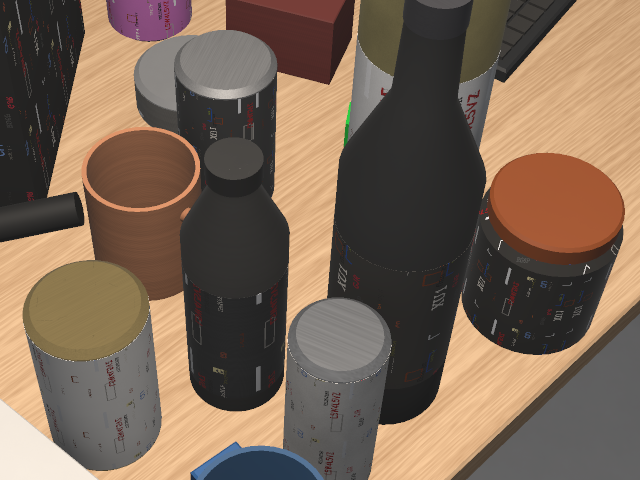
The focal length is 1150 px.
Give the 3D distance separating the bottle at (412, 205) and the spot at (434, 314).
9.1 cm
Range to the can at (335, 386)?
57.3 cm
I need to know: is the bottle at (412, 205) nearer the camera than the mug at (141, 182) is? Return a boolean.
true
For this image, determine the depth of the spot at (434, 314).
62.8 cm
